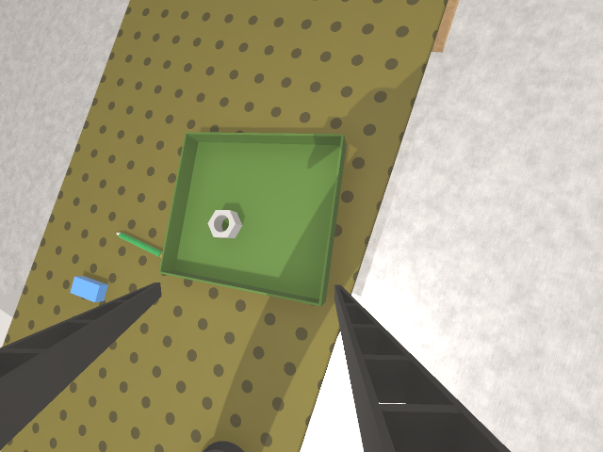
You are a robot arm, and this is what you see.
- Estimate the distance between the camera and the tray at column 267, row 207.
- It's about 37 cm away.
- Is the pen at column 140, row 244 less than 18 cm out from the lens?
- no
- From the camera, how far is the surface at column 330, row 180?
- Close to 35 cm.
